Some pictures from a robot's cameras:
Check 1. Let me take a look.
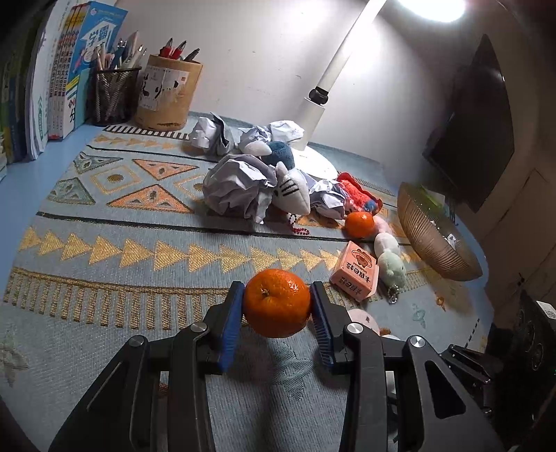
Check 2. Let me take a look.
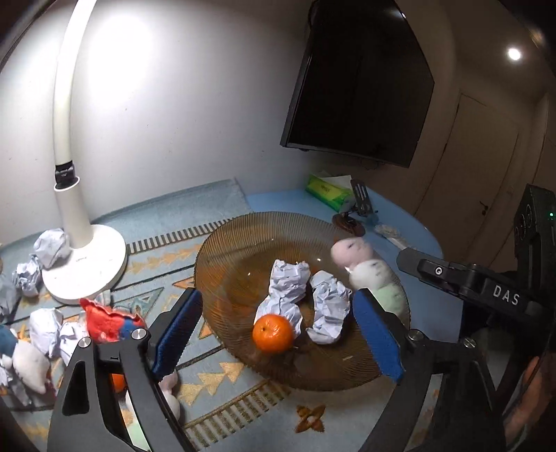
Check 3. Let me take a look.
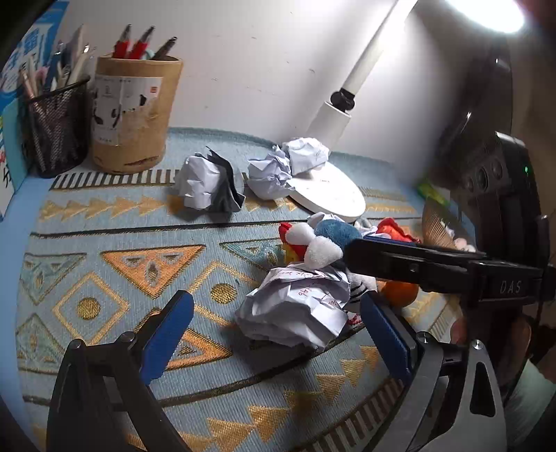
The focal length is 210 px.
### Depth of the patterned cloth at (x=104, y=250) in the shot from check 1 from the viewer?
roughly 12.2 cm

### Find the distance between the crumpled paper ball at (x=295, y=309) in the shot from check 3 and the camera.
roughly 9.9 cm

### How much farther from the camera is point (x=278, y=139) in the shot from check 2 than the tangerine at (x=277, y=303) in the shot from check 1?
37.7 cm

